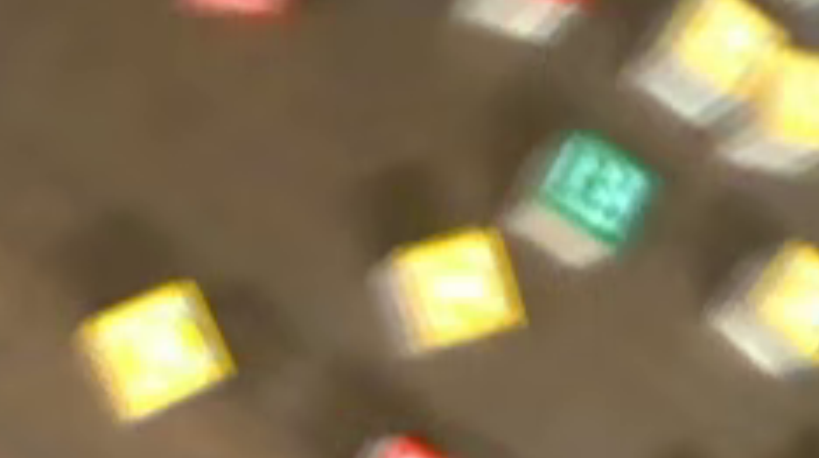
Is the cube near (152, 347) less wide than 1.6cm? No
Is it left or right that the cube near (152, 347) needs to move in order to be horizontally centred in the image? Right
